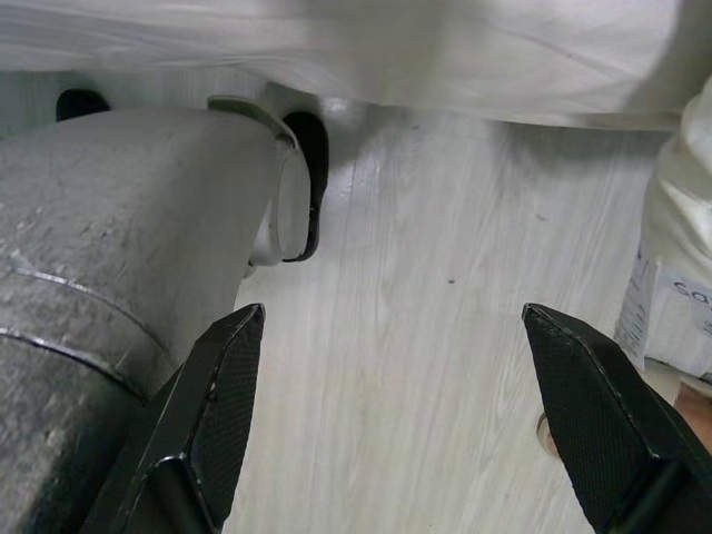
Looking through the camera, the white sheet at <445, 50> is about 0.180 metres away.
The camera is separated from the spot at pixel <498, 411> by 0.729 metres.
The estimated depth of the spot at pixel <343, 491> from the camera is 0.775 metres.
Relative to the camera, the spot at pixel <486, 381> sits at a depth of 0.709 metres.
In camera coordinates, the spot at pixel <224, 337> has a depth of 0.085 metres.
